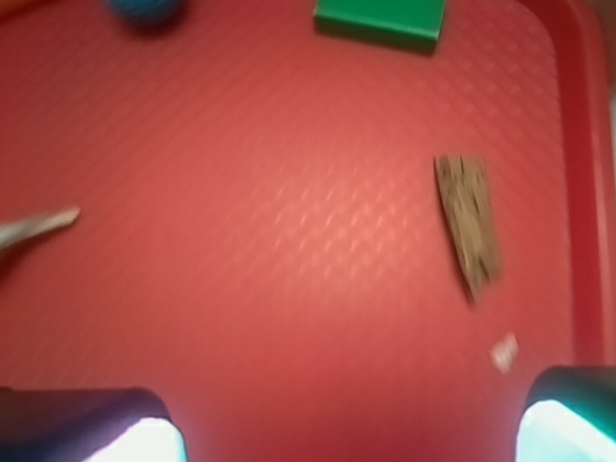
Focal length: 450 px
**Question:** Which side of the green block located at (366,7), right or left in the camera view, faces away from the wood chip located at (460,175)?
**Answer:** Left

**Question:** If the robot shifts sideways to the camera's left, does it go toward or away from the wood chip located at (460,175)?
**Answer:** Away from

